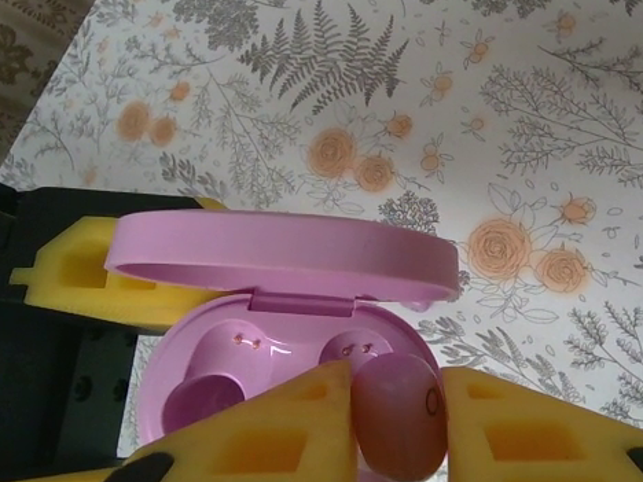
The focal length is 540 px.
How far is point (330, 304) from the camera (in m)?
0.108
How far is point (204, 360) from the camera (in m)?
0.106
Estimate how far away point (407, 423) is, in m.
0.083
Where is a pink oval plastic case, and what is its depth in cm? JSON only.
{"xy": [352, 269], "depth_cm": 7.6}
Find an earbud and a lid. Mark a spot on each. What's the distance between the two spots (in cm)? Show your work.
Earbud: pixel (397, 405), depth ≈ 8.3 cm
Lid: pixel (215, 249), depth ≈ 7.6 cm
Gap in the image plane ≈ 3.6 cm
Depth gap = 8.3 - 7.6 = 0.7 cm
Total distance = √(gap in the image plane² + depth gap²) = √(3.6² + 0.7²) = 3.7 cm
